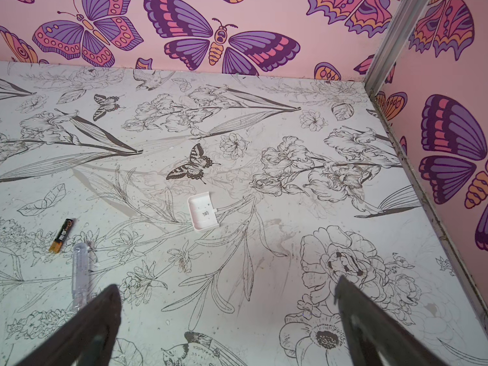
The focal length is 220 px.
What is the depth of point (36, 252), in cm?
28.9
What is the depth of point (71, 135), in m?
0.425
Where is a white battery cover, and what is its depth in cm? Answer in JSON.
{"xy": [202, 211], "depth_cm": 32.4}
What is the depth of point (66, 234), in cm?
29.9
